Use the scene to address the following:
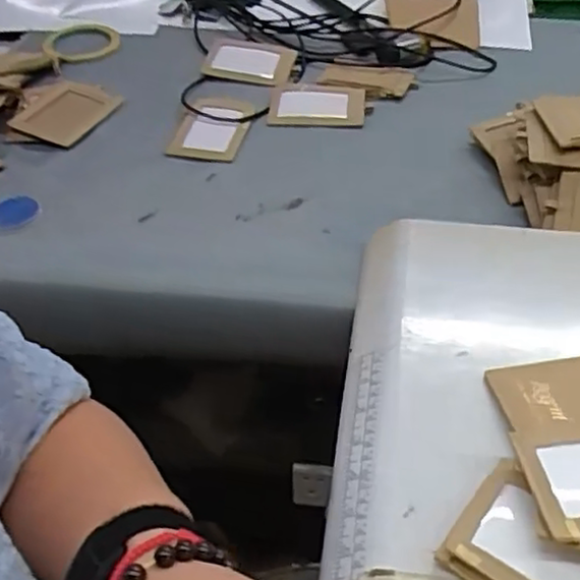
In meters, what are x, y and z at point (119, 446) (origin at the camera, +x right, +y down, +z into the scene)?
(-0.093, 0.085, 0.393)

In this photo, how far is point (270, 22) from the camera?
0.919 m

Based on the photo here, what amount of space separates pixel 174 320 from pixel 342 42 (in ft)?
1.524

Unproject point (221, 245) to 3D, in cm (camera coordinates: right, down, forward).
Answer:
(-6.2, -4.1, 64.0)

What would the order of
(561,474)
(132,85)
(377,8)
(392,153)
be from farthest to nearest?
(377,8) > (132,85) > (392,153) > (561,474)

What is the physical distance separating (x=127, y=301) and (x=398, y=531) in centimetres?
31.7

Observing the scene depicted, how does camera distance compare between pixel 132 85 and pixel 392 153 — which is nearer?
pixel 392 153

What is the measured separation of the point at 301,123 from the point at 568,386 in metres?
0.438

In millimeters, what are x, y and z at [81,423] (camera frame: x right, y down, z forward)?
(-114, 74, 398)

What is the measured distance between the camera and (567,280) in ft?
1.769

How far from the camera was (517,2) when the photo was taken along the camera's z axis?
1.203m

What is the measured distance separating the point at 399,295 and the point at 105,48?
1.827 ft

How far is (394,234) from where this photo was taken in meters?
0.598

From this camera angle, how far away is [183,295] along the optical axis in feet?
1.979

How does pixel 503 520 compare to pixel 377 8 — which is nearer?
pixel 503 520

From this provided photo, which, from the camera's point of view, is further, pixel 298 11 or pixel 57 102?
pixel 298 11

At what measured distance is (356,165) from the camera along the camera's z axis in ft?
2.360

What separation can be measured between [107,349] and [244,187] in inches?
7.94

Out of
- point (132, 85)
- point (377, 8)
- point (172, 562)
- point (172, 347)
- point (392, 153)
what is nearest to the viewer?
point (172, 562)

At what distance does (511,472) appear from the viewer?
41.5 cm

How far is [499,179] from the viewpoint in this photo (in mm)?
711

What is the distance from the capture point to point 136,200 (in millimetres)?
678

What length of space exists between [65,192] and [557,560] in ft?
1.771
